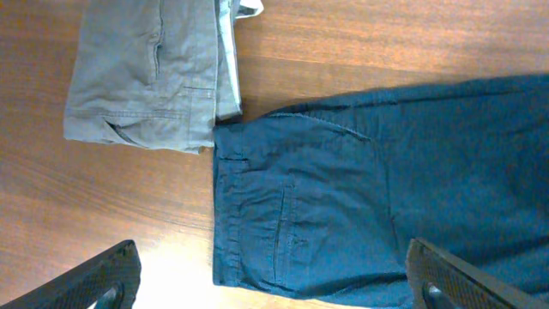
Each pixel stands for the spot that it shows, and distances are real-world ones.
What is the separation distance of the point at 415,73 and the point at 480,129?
109 millimetres

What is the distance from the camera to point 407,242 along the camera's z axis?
1.166ft

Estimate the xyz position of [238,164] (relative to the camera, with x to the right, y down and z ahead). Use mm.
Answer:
(-53, 13, 396)

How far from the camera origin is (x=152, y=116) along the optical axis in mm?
398

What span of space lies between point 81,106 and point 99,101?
34 millimetres

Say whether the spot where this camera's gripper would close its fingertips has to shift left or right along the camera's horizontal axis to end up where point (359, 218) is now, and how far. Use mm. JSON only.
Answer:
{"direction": "right", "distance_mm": 113}

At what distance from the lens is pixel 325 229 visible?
14.66 inches

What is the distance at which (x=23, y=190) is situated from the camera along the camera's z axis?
0.480 metres

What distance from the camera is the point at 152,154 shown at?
44.0 centimetres

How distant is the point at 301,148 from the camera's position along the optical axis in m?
0.384

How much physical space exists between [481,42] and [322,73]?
0.691 ft

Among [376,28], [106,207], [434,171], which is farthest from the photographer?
[106,207]

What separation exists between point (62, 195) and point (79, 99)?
0.168 m

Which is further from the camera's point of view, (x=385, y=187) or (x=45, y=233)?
(x=45, y=233)

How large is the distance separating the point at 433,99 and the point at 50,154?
61.2 cm

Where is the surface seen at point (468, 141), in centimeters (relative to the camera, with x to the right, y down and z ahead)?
(24.9, -1.8, 35.5)

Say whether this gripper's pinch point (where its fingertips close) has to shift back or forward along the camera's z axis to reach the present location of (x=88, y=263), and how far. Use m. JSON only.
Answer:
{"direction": "back", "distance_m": 0.020}

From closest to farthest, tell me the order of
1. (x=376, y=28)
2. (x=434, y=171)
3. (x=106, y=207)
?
1. (x=434, y=171)
2. (x=376, y=28)
3. (x=106, y=207)

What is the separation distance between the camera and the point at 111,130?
0.408 metres

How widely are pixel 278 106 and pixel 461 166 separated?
255 millimetres

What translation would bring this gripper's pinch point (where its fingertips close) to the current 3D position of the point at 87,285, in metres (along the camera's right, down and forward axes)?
(-0.046, -0.001, -0.026)

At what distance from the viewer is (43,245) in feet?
1.533

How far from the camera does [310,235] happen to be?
1.229 feet

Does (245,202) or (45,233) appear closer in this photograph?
(245,202)

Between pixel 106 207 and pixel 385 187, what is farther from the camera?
pixel 106 207

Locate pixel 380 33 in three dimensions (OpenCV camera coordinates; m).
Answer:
(0.147, -0.170, 0.387)

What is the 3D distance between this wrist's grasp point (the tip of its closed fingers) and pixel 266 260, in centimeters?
30.9
